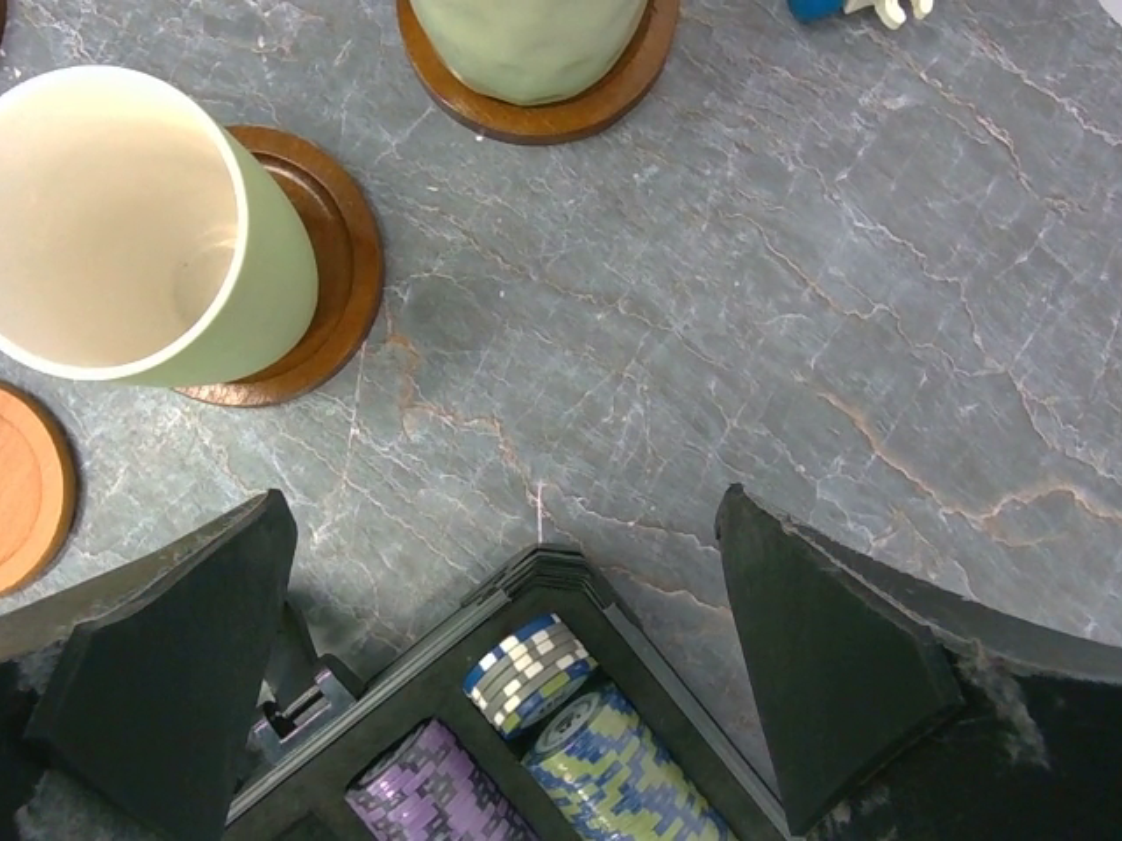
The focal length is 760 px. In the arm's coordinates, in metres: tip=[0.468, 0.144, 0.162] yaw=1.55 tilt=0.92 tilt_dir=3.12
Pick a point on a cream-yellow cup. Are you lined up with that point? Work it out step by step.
Cream-yellow cup: pixel (114, 226)
Spot straight below the gripper: (506, 478)
Gap right in the picture: about -0.130 m
Gap up in the picture: about 0.084 m
Picture right, in the arm's axes = (cos(yaw), sin(yaw)) = (cos(1.55), sin(1.55)) = (0.021, 1.000)
Picture up, in the arm's axes = (-sin(yaw), cos(yaw)) = (-1.000, 0.021)
Move = gap right * picture right + gap up * picture up = -0.130 * (0.021, 1.000) + 0.084 * (-1.000, 0.021) = (-0.087, -0.128) m
New position = tip + move = (0.468, 0.144) + (-0.087, -0.128) = (0.381, 0.016) m
Distance to move = sqrt((-0.087)^2 + (-0.128)^2) = 0.155 m
Lined up (within 0.02 m)? 0.155 >= 0.02, so no
